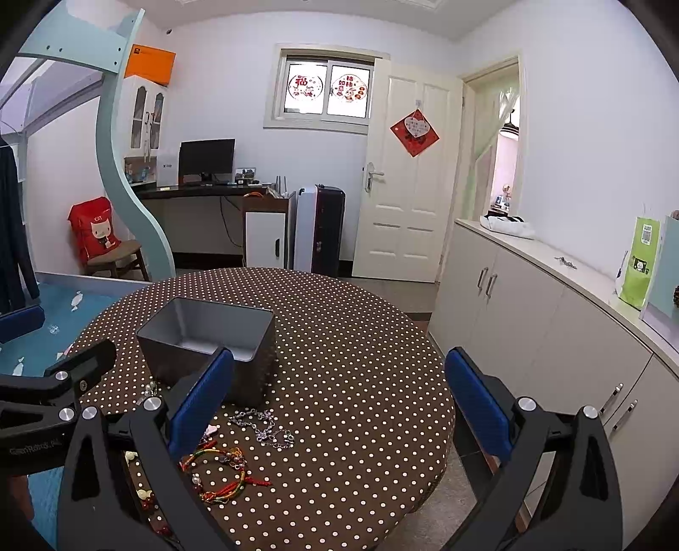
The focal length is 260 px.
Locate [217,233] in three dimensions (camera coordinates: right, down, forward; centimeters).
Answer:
(-112.2, -39.7, 222.2)

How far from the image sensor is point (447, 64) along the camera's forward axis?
1638mm

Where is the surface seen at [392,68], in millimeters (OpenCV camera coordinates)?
(454, -1769, 1677)

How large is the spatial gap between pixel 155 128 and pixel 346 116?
1.740 m

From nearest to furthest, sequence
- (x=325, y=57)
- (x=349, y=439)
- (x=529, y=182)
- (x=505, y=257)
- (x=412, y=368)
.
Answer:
(x=349, y=439) < (x=412, y=368) < (x=505, y=257) < (x=529, y=182) < (x=325, y=57)

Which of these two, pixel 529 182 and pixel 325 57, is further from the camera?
pixel 325 57

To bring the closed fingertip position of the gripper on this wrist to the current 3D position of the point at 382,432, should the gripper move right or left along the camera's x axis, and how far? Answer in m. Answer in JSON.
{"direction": "right", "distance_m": 0.043}

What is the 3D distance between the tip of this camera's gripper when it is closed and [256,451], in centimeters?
16.0

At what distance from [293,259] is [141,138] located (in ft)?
5.525

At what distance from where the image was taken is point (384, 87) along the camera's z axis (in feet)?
5.736

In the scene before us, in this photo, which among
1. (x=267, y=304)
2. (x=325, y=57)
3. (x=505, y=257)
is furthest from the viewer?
(x=325, y=57)

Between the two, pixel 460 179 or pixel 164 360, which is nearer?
pixel 164 360

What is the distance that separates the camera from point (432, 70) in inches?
65.77

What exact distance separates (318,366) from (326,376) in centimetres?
2.0

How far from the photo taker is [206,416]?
0.244 ft

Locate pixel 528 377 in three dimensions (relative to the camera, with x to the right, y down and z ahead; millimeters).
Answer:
(660, 354, 686)

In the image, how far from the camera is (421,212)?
2202mm

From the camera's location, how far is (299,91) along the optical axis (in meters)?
1.911

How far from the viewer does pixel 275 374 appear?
0.294 m

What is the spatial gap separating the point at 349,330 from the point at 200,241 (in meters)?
2.308

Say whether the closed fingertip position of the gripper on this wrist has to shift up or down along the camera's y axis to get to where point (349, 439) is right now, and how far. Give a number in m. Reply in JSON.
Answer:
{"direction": "down", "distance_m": 0.122}

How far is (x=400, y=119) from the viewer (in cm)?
186.7

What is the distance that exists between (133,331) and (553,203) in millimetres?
1704

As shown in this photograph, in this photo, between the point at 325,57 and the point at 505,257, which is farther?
the point at 325,57

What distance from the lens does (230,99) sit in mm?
1732

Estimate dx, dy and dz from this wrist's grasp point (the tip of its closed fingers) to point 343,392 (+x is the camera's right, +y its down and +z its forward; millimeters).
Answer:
(4, 97, 150)

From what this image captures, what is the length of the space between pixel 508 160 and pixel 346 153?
355.6 cm
